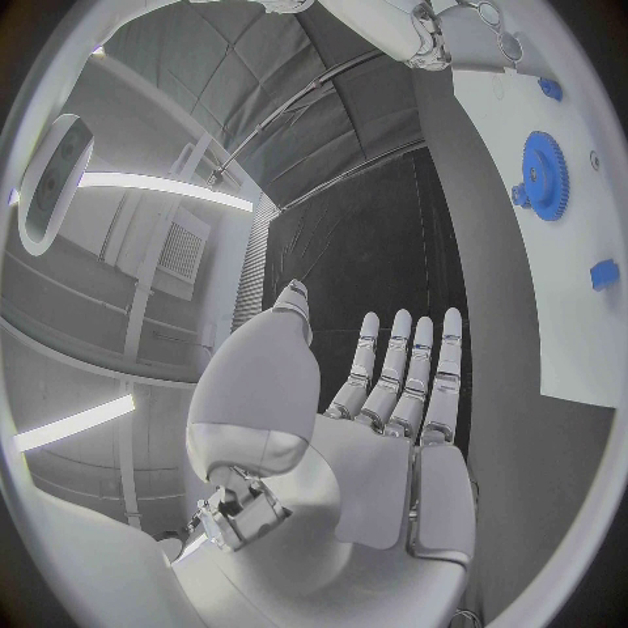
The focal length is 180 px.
Is point 306,194 at less than 250 cm from the camera?
1: No
2: Yes
Answer:
2: Yes
How far are point 181,461 and point 291,237 from each other?
1: 293 cm
2: 414 cm
Answer:
1: 293 cm
Work out how far point 323,310 is from point 326,274.
1: 17 cm
2: 29 cm
Answer:
1: 17 cm
